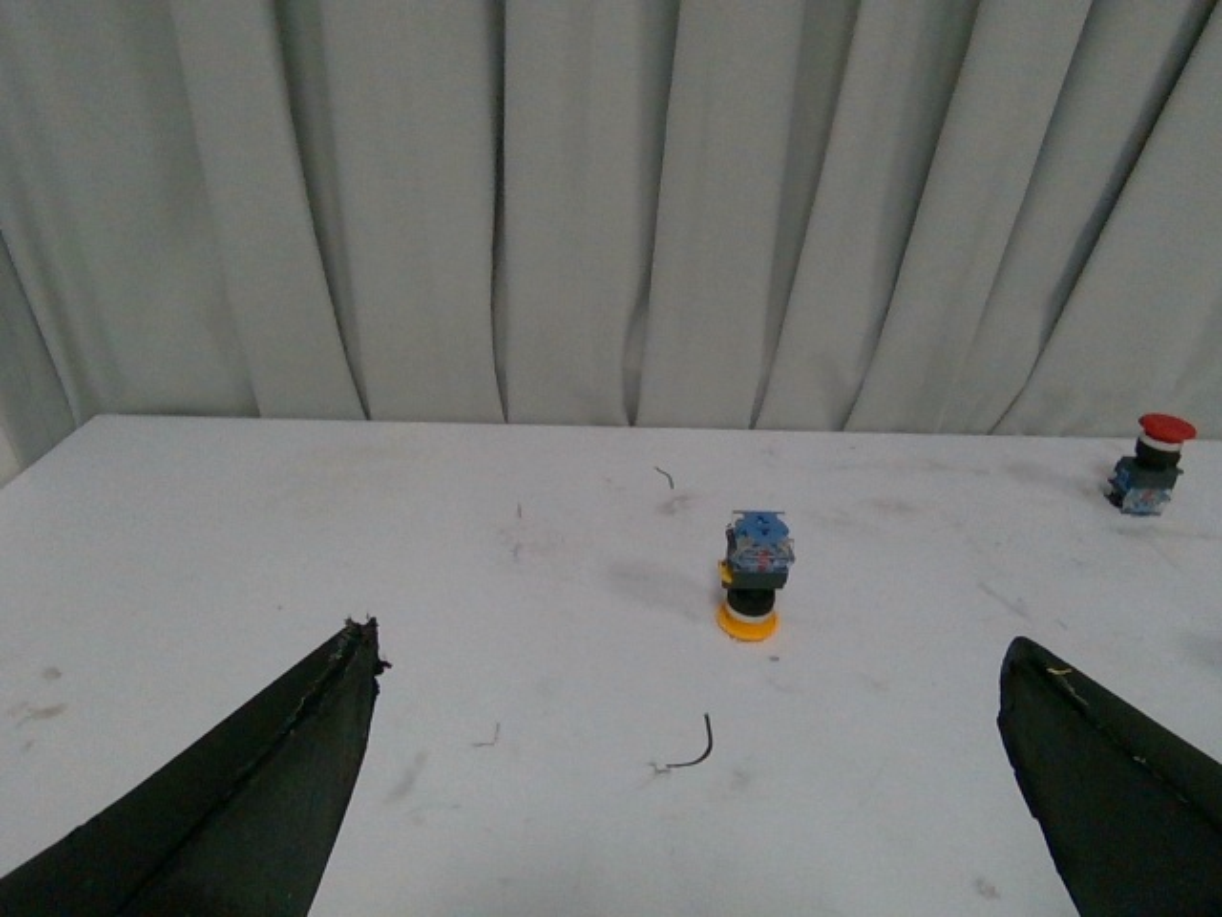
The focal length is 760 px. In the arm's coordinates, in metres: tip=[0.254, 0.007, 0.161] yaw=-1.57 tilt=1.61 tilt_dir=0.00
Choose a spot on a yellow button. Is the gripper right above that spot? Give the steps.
Yellow button: pixel (755, 575)
Spot straight below the gripper: below the image
Offset right in the image ≈ 0.085 m
Offset up in the image ≈ 0.285 m
Image right, in the arm's axes = (cos(yaw), sin(yaw)) = (cos(-1.57), sin(-1.57)) = (0.001, -1.000)
Image up, in the arm's axes = (-sin(yaw), cos(yaw)) = (1.000, 0.001)
Move = offset right · image right + offset up · image up = 0.085 · (0.001, -1.000) + 0.285 · (1.000, 0.001) = (0.285, -0.085) m
Goal = tip + move = (0.254, 0.007) + (0.285, -0.085) = (0.539, -0.078) m
Length of the move = √(0.285² + (-0.085)²) = 0.297 m
Lined up (within 0.02 m)? 0.297 ≥ 0.02, so no
